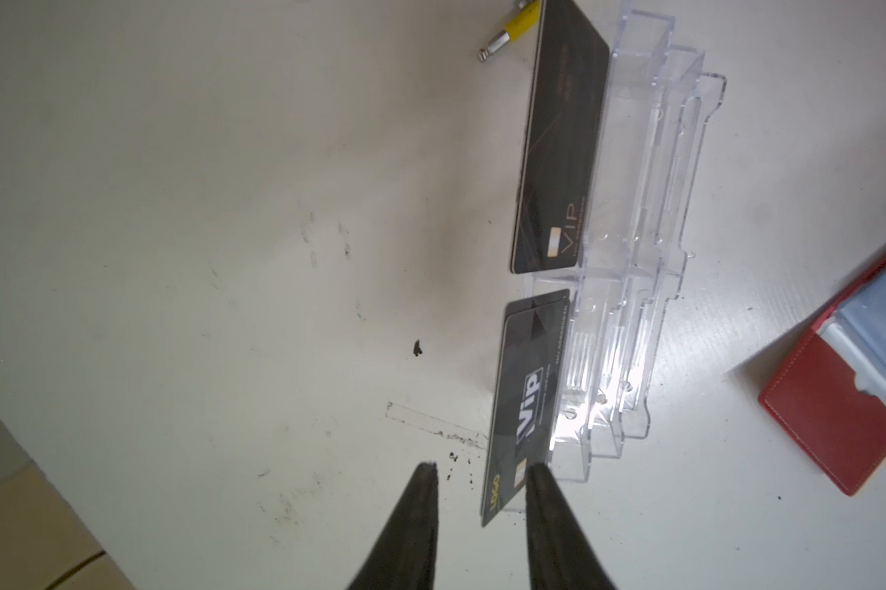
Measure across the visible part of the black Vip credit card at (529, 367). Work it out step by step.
Physical span ~ 8.4 cm
Opposite edges: (513, 496), (539, 296)
Span in pixels = sqrt((539 - 513)**2 + (496 - 296)**2) = 202 px
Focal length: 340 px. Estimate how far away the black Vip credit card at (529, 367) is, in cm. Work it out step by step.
Distance = focal length * physical span / span in pixels = 340 * 8.4 / 202 = 14.1 cm
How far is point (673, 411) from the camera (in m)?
0.25
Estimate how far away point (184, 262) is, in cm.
23.9
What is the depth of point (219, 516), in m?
0.28
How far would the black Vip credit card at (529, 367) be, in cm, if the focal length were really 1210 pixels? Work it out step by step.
Distance = focal length * physical span / span in pixels = 1210 * 8.4 / 202 = 50.3 cm
